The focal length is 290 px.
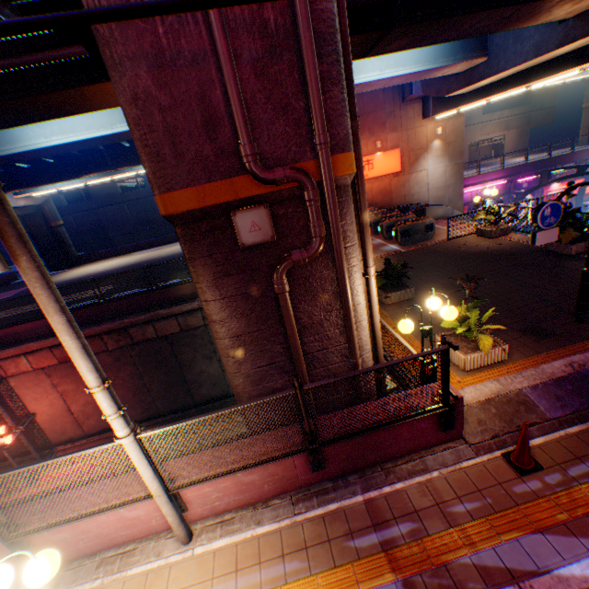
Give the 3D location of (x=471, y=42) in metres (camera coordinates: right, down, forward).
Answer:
(7.82, -11.10, 12.99)

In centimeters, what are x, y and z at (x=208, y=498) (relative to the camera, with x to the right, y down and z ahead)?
(-140, 333, 480)

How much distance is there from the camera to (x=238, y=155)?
441cm

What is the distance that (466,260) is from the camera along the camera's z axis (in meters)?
12.2

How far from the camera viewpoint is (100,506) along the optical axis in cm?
425

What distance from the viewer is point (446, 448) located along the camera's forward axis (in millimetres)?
5191

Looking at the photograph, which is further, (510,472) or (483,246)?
(483,246)

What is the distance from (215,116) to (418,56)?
13.4 m

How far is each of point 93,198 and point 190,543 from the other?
47.8 meters

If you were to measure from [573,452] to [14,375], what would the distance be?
67.4 feet

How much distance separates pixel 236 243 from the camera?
4.92 m

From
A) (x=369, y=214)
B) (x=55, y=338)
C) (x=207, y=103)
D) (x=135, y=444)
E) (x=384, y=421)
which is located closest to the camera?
(x=135, y=444)

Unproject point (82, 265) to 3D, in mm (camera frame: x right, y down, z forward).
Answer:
(-23725, -3242, 32938)

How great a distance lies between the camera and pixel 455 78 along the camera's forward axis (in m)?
15.3

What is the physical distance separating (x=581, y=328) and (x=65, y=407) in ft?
69.5

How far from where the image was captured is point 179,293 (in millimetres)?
14406

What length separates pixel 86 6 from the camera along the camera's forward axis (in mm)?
3684

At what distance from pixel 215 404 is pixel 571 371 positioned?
50.6 feet

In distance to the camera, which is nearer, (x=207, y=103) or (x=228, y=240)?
(x=207, y=103)

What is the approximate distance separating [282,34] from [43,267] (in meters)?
4.15

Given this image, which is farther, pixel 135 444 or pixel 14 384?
pixel 14 384

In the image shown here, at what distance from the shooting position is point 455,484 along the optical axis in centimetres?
468

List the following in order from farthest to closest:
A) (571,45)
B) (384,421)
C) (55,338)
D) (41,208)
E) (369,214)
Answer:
(41,208)
(369,214)
(55,338)
(571,45)
(384,421)
